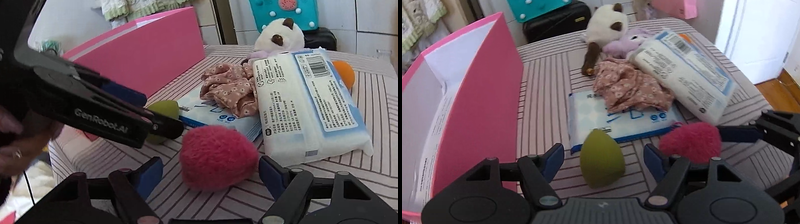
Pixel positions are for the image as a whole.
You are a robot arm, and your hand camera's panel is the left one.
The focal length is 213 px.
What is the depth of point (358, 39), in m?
0.864
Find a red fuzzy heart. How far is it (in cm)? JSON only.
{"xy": [217, 157], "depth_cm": 14.3}
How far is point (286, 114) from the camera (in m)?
0.175
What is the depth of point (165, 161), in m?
0.201
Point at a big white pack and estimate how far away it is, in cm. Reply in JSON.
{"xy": [307, 109], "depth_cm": 17.4}
